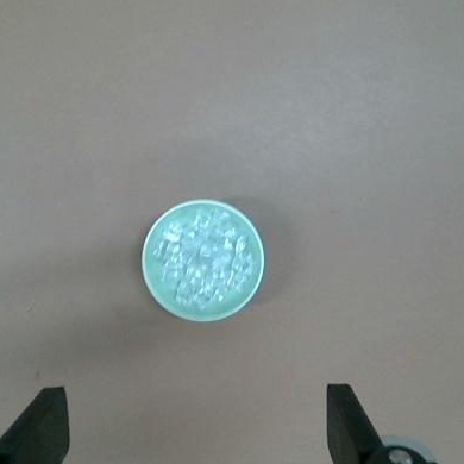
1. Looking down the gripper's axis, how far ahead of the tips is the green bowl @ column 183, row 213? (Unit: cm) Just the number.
36.5
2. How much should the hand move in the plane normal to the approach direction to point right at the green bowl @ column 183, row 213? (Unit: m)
0.035 left / 0.034 up
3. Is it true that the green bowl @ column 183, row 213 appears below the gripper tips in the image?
no
